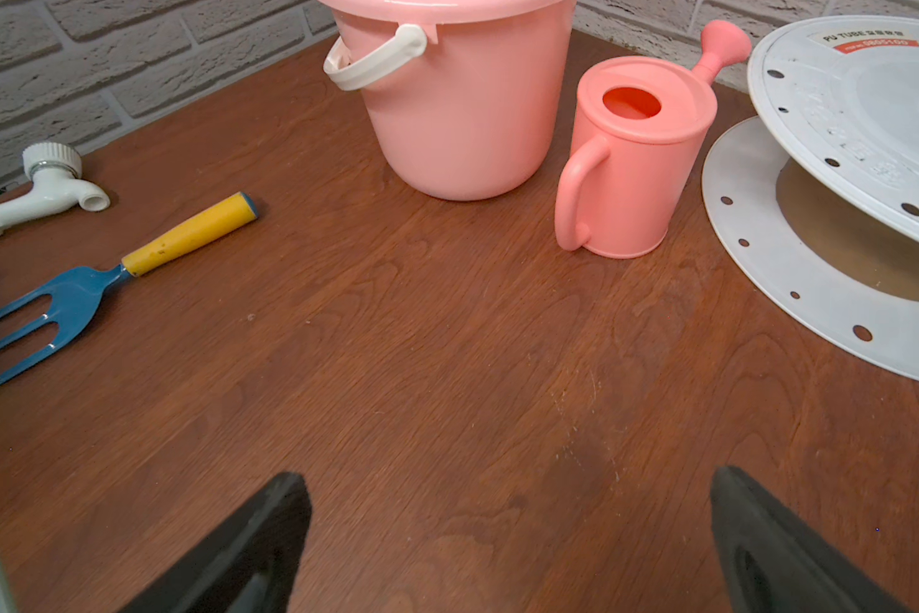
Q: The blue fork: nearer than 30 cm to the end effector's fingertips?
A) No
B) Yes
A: A
